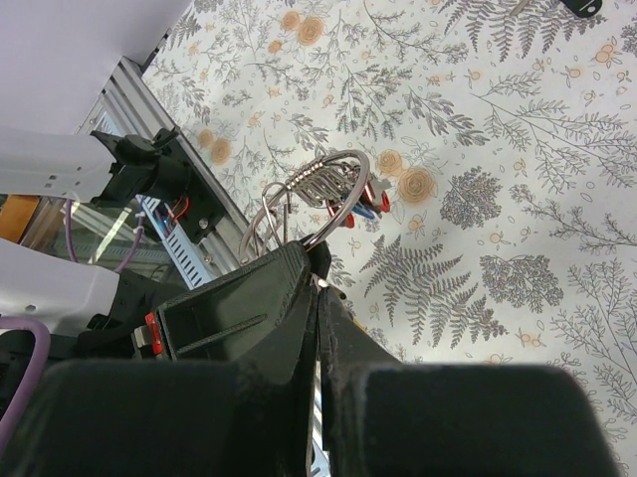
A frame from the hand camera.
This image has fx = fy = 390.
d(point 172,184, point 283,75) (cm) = 21.1
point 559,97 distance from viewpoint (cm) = 36.1
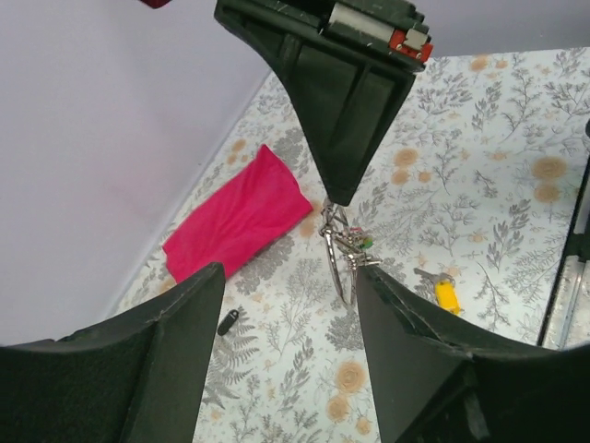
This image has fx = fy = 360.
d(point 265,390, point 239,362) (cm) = 6.6
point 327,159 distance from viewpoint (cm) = 20.1
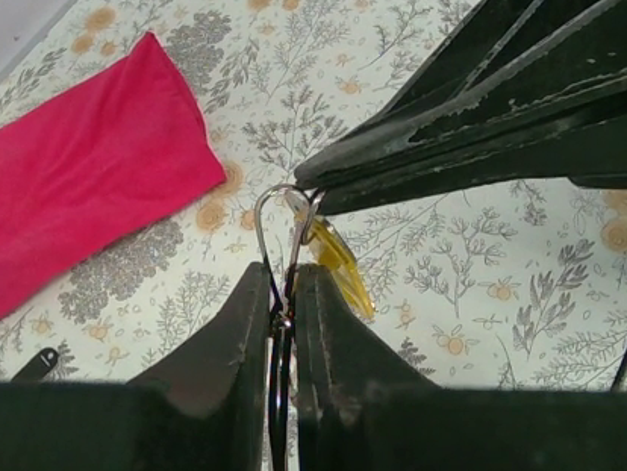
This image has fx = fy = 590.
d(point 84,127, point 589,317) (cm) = 50.1
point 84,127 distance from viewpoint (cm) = 59.9
